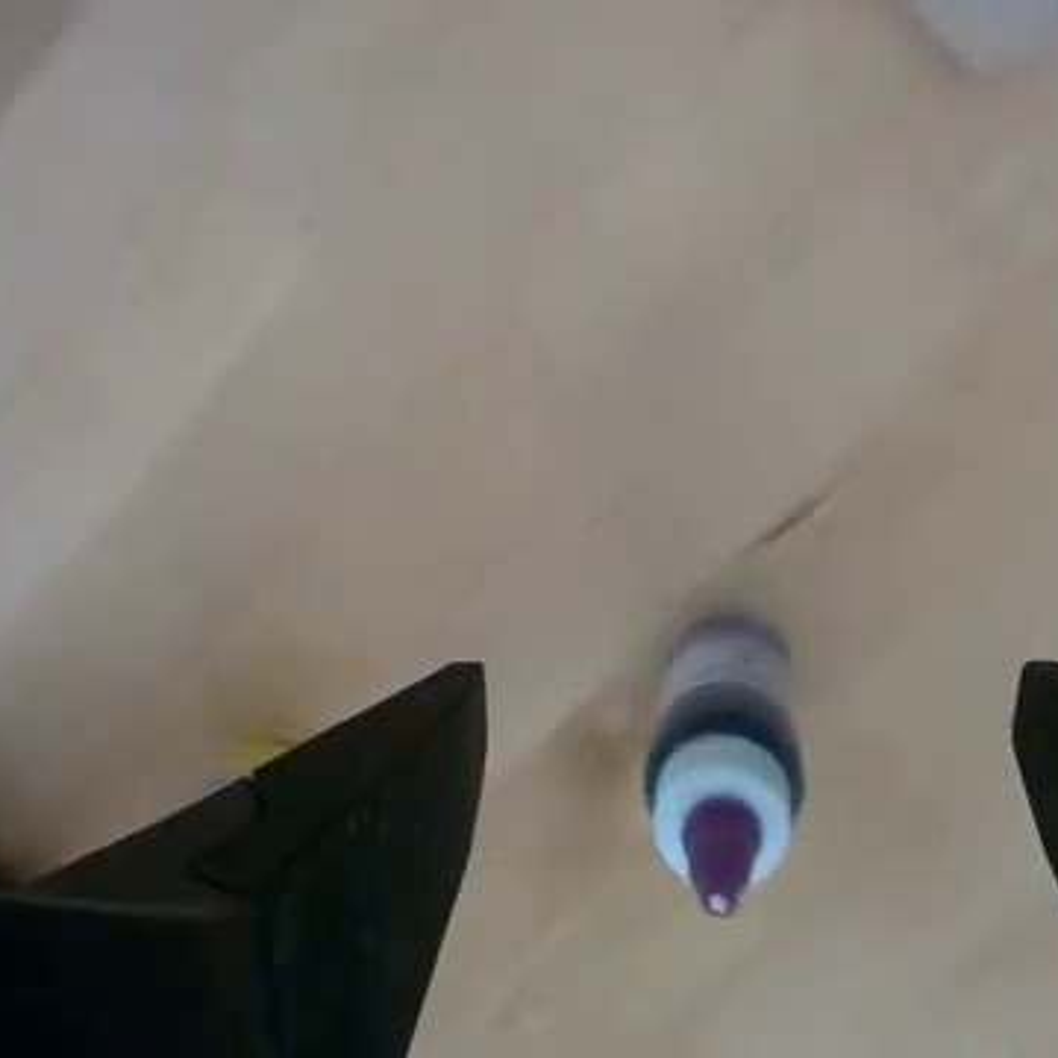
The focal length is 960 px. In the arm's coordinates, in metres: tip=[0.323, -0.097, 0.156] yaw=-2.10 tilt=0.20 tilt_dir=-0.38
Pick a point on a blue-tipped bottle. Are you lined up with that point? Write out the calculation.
Blue-tipped bottle: at (727, 753)
Spot straight below the gripper: (689, 519)
Offset right in the picture ≈ 0.006 m
Offset up in the picture ≈ -0.036 m
Picture right, in the arm's axes = (cos(yaw), sin(yaw)) = (cos(-2.10), sin(-2.10)) = (-0.505, -0.863)
Picture up, in the arm's axes = (-sin(yaw), cos(yaw)) = (0.863, -0.505)
Move = offset right · picture right + offset up · picture up = 0.006 · (-0.505, -0.863) + (-0.036) · (0.863, -0.505) = (-0.034, 0.013) m
Goal = tip + move = (0.323, -0.097) + (-0.034, 0.013) = (0.289, -0.084) m
Distance to move = √((-0.034)² + 0.013²) = 0.036 m
Lined up (within 0.02 m)? 0.036 ≥ 0.02, so no
